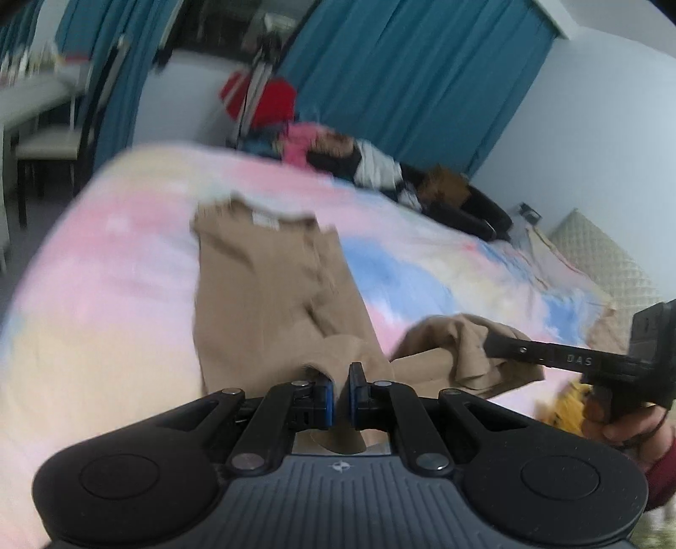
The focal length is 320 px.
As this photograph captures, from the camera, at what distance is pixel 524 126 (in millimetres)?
2042

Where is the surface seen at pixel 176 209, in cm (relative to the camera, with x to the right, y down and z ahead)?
(-34.7, -17.4, 58.9)

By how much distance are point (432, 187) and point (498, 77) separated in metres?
1.113

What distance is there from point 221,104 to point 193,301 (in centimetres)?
176.8

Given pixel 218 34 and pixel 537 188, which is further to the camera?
pixel 537 188

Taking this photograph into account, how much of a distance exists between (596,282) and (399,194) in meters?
1.308

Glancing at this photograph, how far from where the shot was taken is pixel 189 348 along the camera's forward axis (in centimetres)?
38.6

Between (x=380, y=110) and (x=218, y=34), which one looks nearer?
(x=218, y=34)

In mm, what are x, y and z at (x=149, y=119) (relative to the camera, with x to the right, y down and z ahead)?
(-1226, -1099, 1536)

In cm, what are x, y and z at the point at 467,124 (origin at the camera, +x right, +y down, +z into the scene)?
(97.3, -133.8, 217.3)

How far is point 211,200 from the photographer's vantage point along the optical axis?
0.670 meters

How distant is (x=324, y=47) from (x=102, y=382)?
2.012m

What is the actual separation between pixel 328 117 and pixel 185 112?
0.939 m

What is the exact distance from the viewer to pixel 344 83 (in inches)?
68.15

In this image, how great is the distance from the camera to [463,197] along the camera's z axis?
2.240m

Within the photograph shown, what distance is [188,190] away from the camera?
0.659 m

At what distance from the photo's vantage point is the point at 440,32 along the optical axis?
155.4cm

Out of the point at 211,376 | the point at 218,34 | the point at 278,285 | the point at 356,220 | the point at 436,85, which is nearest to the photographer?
the point at 211,376

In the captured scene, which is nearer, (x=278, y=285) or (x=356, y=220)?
(x=278, y=285)

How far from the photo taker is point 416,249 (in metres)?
0.974

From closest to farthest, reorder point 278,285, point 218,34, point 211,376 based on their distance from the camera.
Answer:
point 211,376
point 278,285
point 218,34

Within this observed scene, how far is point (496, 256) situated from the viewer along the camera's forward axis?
1.361 m

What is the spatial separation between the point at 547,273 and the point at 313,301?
156.0 centimetres
